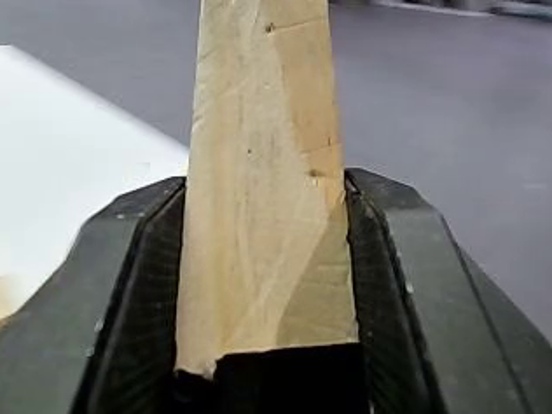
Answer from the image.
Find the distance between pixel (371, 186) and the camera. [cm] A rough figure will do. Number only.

9

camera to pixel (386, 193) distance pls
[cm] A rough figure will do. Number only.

8

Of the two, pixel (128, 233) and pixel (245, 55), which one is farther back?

pixel (245, 55)

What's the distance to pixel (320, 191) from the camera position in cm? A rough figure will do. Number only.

9

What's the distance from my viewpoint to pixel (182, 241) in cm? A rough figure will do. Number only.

9

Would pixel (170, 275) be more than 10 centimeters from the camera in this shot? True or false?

false

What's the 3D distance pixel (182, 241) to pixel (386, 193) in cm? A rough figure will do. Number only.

3

